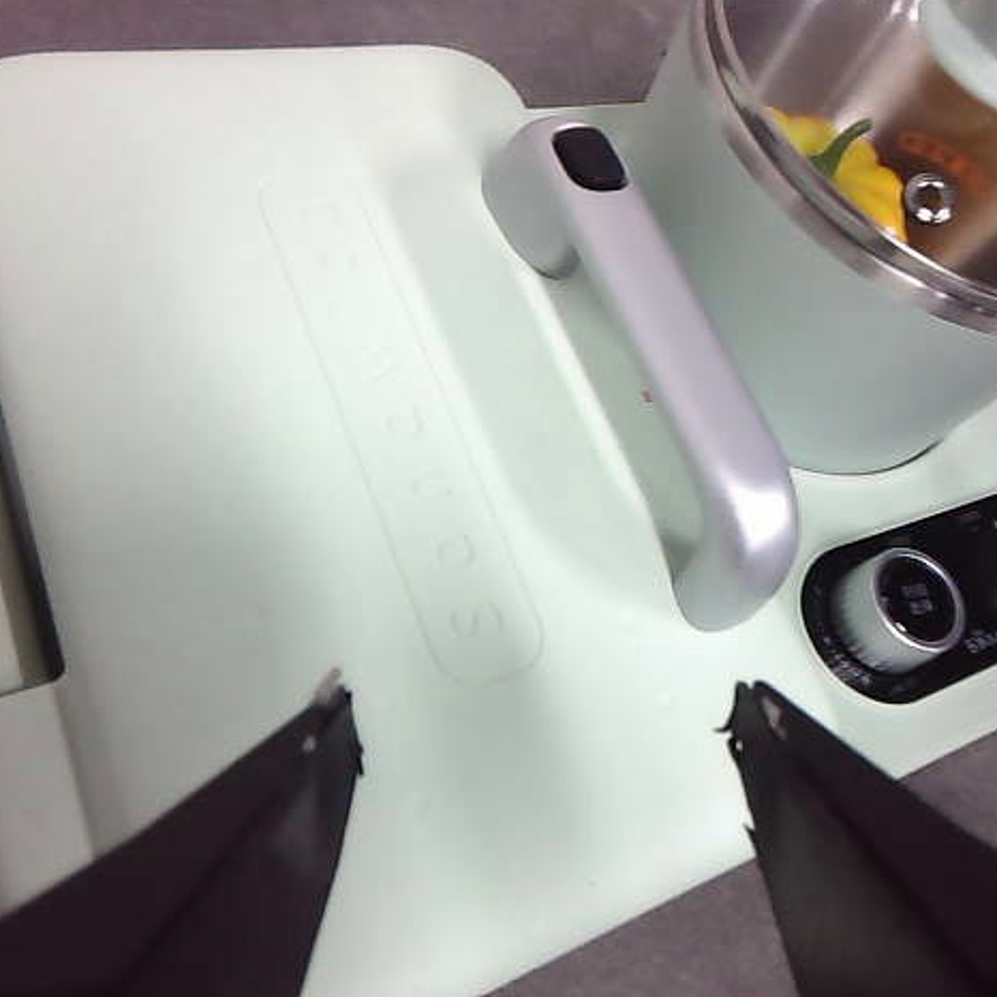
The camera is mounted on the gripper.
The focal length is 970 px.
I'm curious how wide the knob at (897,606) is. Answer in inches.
1.5
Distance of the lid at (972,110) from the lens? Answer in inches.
10.6
